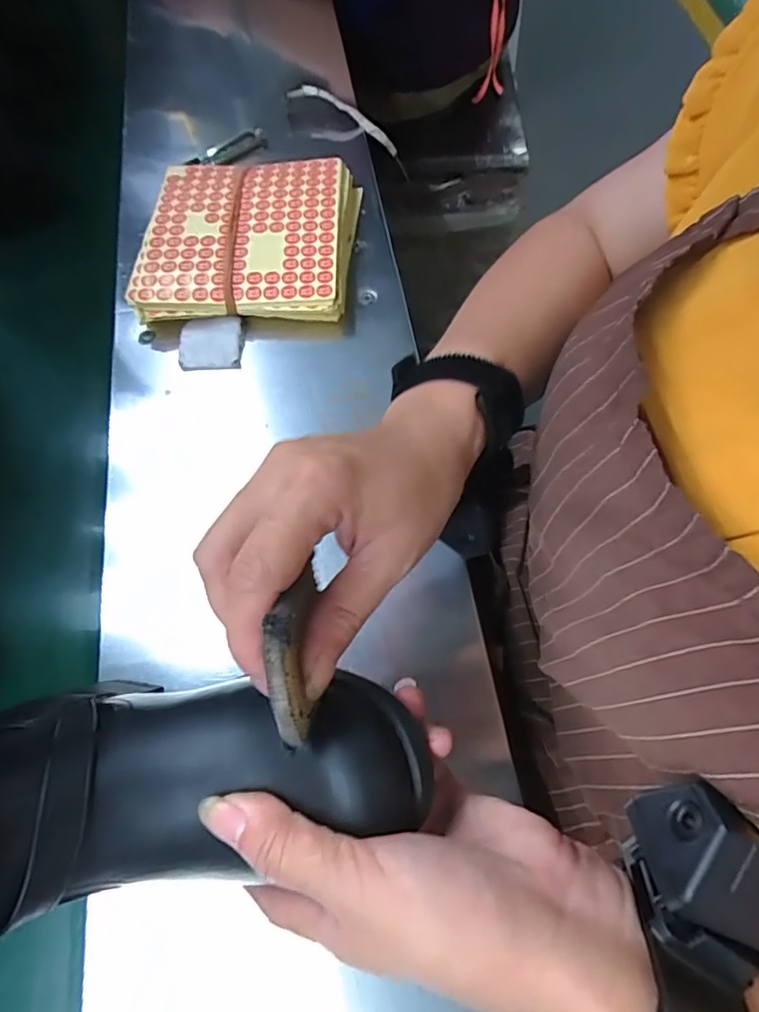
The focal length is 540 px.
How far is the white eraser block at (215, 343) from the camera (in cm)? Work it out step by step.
Opposite edges: (178, 343), (244, 343)
Physical span ≈ 5.2 cm
Apparent span = 244 - 178 = 66 px
Depth = focal length × physical span / apparent span = 540 × 5.2 / 66 = 42.5 cm
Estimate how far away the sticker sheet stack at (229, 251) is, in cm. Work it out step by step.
Opposite edges: (142, 240), (354, 240)
Physical span ≈ 18.1 cm
Apparent span = 354 - 142 = 212 px
Depth = focal length × physical span / apparent span = 540 × 18.1 / 212 = 46.1 cm
